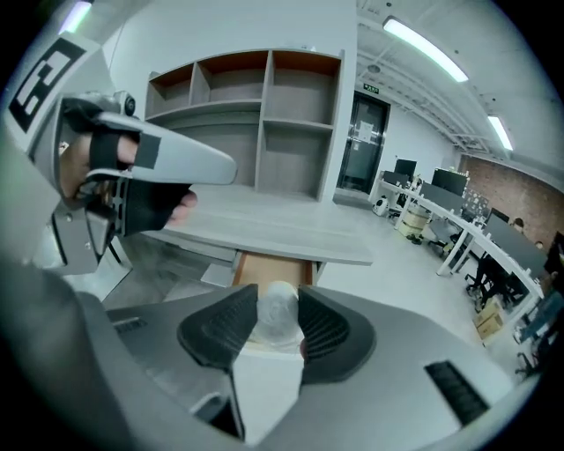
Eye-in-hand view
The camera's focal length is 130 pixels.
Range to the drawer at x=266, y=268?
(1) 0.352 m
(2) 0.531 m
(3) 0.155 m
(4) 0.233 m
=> 1
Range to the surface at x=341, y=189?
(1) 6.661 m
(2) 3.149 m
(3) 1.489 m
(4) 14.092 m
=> 2
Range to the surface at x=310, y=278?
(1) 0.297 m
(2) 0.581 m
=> 1
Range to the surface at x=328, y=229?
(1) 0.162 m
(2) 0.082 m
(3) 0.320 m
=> 3
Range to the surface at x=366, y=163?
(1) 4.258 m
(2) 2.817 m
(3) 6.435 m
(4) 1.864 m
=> 2
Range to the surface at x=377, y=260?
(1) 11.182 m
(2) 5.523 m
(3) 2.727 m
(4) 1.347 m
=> 4
